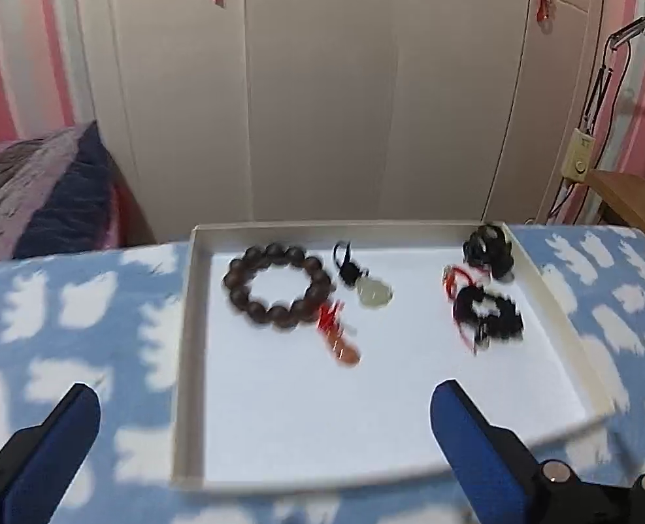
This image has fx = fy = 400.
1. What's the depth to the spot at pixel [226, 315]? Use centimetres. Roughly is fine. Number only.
32
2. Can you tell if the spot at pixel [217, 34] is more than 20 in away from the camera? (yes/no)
yes
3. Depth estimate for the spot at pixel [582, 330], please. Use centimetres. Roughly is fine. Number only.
35
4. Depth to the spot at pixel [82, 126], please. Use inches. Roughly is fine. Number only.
45
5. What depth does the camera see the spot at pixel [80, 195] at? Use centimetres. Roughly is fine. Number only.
81
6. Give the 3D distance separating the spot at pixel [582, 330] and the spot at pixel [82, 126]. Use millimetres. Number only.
1429
